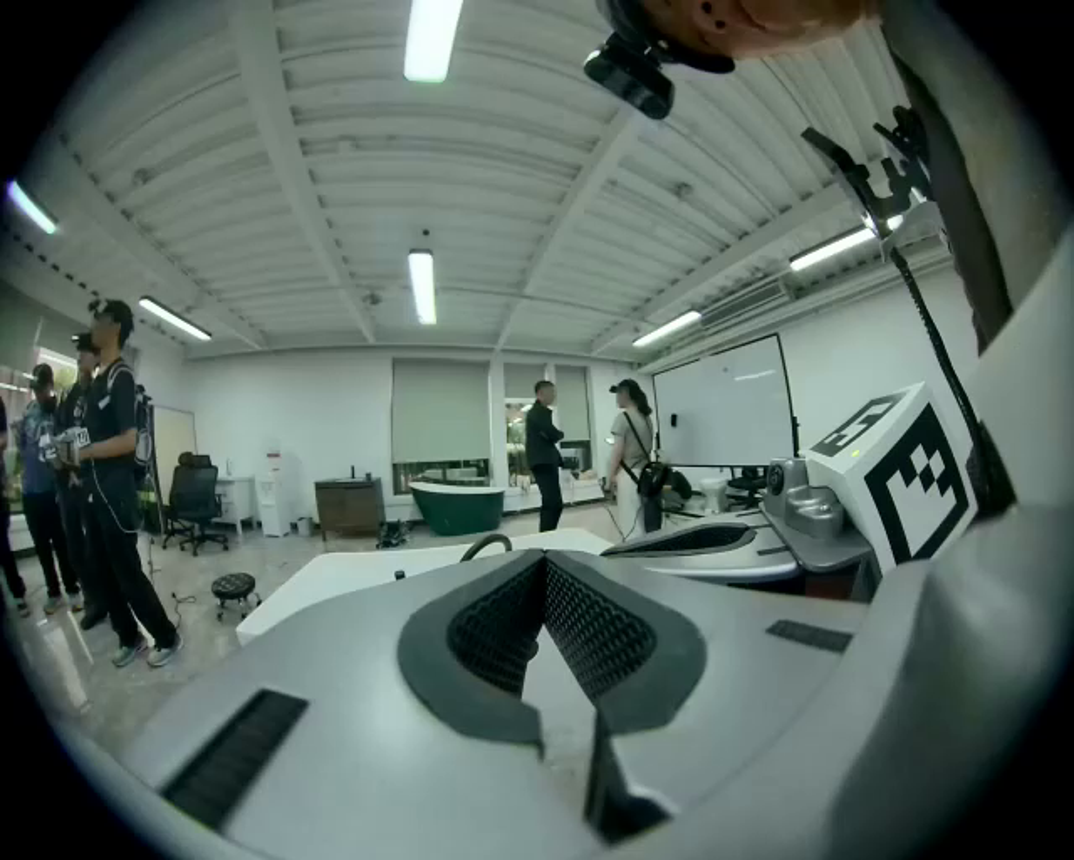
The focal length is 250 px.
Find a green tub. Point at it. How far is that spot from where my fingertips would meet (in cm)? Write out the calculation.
Where the fingertips would meet: at (556, 544), depth ≈ 11.0 cm
Green tub: at (455, 501), depth ≈ 293.8 cm
Ahead = object depth - fingertip depth = 293.8 - 11.0 = 282.8 cm
Right of the fingertips ≈ -102.1 cm
Down from the fingertips ≈ 84.7 cm
Distance = √(ahead² + right² + down²) = √(282.8² + (-102.1)² + 84.7²) = 312.4 cm
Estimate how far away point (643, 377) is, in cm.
507.0
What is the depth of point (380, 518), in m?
2.813
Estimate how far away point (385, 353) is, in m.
3.438
